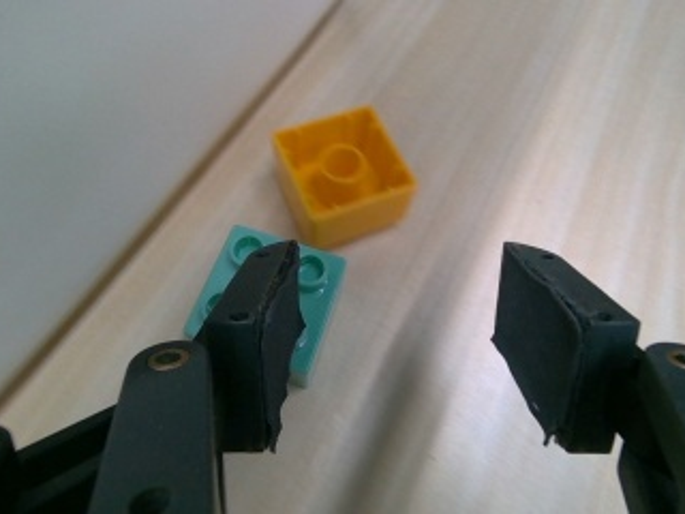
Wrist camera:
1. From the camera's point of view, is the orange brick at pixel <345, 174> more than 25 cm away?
no
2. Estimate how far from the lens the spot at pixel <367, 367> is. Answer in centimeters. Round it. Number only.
13
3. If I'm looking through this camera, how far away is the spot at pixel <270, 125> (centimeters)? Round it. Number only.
16
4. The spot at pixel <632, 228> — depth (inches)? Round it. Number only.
6
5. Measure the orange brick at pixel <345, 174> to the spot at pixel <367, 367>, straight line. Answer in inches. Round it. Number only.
2
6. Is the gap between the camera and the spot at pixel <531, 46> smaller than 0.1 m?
no
